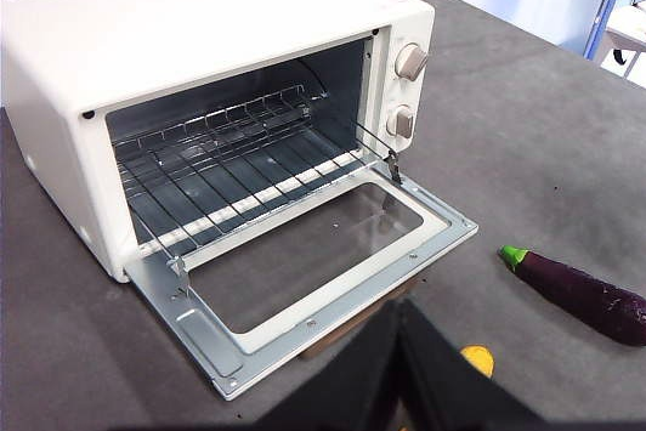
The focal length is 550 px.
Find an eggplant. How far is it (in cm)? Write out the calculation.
Location: (589, 295)
Edge pixels: (571, 314), (590, 275)
Apparent size = √((590 - 571)² + (314 - 275)²) = 43 px
Real size ≈ 4.3 cm
Depth = focal length · real size / apparent size = 550 · 4.3 / 43 = 55.0 cm
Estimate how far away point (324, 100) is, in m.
0.646
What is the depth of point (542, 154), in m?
0.758
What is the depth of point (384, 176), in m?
0.612
